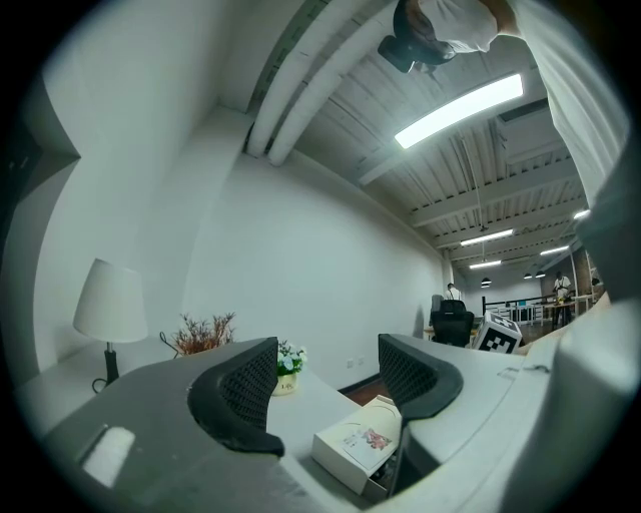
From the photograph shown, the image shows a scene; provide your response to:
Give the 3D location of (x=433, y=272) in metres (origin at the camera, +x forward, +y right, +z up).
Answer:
(2.942, 2.507, -0.354)

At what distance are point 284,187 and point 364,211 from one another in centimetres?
105.6

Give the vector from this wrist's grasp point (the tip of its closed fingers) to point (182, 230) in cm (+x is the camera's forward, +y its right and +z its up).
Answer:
(57.8, -81.2, 20.1)

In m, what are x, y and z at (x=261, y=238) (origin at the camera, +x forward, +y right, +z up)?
(1.155, -0.476, 0.139)

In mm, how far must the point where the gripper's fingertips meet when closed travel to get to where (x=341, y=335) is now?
1479

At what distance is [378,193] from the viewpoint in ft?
6.723

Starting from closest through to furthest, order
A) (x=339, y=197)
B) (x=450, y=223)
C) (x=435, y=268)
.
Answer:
(x=339, y=197) → (x=450, y=223) → (x=435, y=268)

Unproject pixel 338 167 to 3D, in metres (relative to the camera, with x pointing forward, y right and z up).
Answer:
(1.690, 0.201, 1.086)

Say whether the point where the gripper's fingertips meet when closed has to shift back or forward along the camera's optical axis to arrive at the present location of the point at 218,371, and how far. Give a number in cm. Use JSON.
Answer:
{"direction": "back", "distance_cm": 5.5}

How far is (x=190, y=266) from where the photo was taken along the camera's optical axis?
2.306 ft

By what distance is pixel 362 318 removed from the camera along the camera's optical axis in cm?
156.8

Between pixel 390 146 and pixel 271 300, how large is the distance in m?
1.975

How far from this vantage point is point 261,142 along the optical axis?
3.603 ft

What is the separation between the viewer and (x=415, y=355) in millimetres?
70

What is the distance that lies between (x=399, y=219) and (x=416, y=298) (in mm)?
1371

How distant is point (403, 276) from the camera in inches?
84.96

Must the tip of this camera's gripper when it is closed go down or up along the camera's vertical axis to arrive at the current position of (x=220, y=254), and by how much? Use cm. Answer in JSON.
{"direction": "up", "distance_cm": 6.3}

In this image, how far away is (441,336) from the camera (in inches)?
53.12

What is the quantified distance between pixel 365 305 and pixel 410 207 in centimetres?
199.1

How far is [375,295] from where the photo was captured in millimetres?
1742

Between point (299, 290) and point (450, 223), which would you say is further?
point (450, 223)

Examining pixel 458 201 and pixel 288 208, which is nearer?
pixel 288 208

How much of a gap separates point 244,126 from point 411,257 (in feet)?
9.417

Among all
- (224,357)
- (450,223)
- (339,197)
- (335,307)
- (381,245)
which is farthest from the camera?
(450,223)

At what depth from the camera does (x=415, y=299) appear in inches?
90.36

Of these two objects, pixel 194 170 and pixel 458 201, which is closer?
pixel 194 170

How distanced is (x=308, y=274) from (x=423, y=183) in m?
2.099
